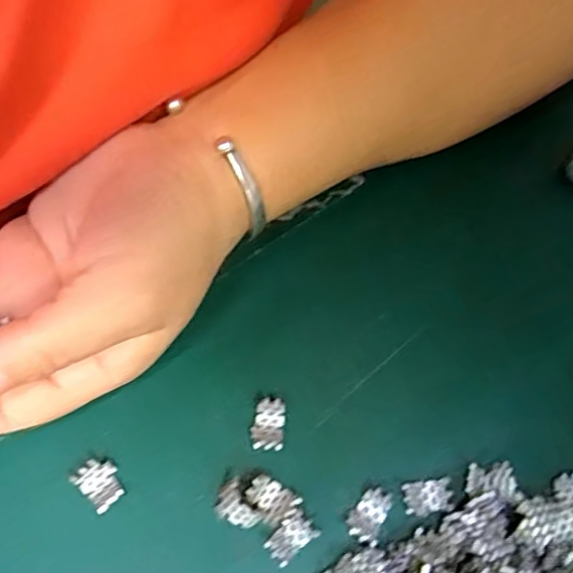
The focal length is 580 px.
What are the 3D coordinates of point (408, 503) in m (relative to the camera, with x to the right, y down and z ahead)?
(0.042, 0.075, 0.202)

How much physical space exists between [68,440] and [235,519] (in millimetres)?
66

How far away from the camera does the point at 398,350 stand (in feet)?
0.754

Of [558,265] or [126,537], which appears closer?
[126,537]

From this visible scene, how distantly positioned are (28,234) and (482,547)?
0.607ft

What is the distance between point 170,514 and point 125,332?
76 mm

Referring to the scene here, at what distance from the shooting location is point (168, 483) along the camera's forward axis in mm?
206

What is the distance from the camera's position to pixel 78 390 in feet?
0.616

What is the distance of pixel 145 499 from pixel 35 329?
0.079m

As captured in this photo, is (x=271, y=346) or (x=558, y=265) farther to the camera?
(x=558, y=265)

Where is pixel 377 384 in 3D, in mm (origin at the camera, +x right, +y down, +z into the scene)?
(35, 38, 225)

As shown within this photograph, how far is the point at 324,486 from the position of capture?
0.205 metres

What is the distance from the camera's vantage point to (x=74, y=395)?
18.8 centimetres

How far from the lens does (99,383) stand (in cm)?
18.9

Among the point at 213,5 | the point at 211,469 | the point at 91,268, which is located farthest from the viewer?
the point at 211,469

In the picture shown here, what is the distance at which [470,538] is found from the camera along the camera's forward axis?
187 mm

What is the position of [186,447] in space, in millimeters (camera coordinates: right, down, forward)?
(-36, 58, 210)

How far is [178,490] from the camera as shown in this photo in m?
0.206

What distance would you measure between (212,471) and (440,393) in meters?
0.091

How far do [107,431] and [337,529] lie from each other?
89 mm

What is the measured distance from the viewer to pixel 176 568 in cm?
19.8

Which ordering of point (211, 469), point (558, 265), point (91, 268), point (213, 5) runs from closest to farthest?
point (91, 268), point (213, 5), point (211, 469), point (558, 265)

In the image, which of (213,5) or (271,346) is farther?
(271,346)
